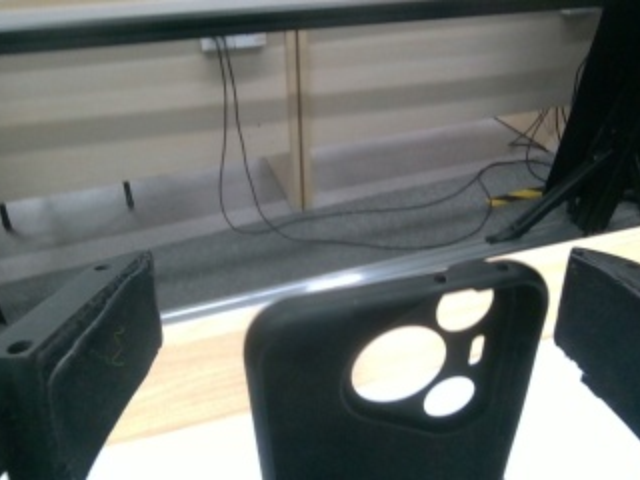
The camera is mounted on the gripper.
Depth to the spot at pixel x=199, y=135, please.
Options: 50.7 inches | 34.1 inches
50.7 inches
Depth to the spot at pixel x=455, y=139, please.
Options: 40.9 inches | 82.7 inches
82.7 inches
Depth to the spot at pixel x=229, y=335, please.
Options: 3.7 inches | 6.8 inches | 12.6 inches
12.6 inches
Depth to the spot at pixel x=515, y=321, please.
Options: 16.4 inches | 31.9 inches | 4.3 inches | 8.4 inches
4.3 inches
